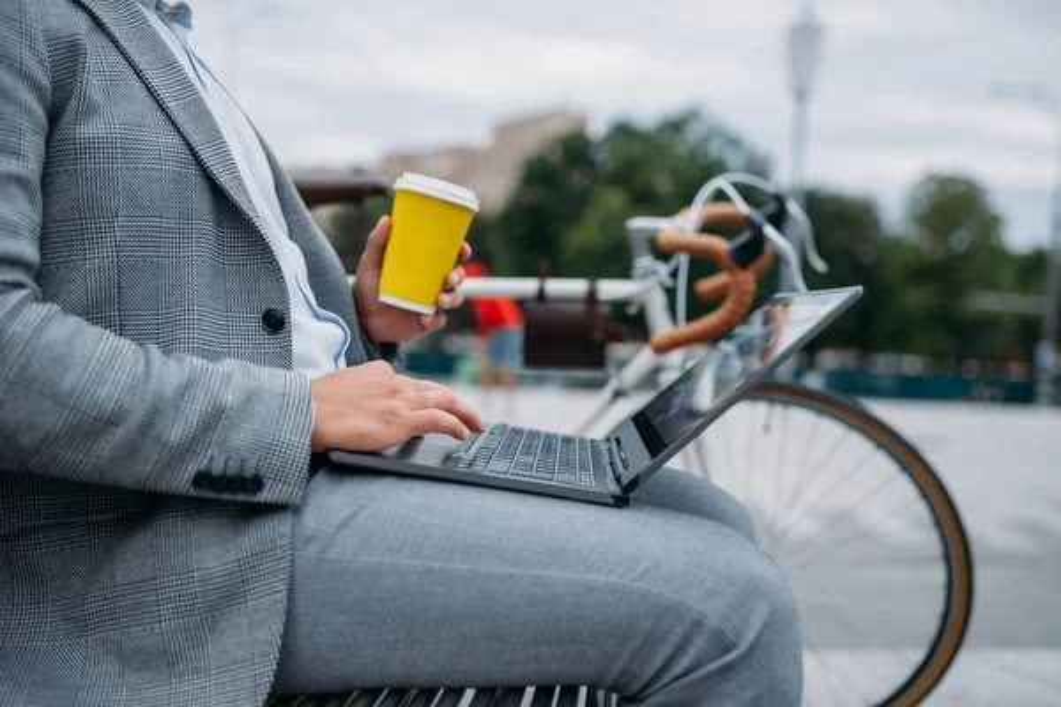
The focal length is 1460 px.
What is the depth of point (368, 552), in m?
1.066
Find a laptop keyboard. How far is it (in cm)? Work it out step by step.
Location: (531, 455)
Endpoints: (457, 449), (605, 462)
Size in pixels = √((605 − 457)² + (462 − 449)²) = 149 px
Real size ≈ 12.5 cm
Depth = focal length × real size / size in pixels = 1460 × 12.5 / 149 = 122.5 cm
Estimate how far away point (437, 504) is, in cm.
108.8
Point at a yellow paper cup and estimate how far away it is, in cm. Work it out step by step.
Location: (425, 239)
Endpoints: (404, 308), (441, 181)
Size in pixels = √((441 − 404)² + (308 − 181)²) = 132 px
Real size ≈ 12.0 cm
Depth = focal length × real size / size in pixels = 1460 × 12.0 / 132 = 132.7 cm
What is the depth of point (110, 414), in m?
1.032
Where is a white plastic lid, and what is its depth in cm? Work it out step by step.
Location: (437, 190)
Endpoints: (398, 177), (478, 202)
Size in pixels = √((478 − 398)² + (202 − 177)²) = 84 px
Real size ≈ 7.4 cm
Depth = focal length × real size / size in pixels = 1460 × 7.4 / 84 = 128.6 cm
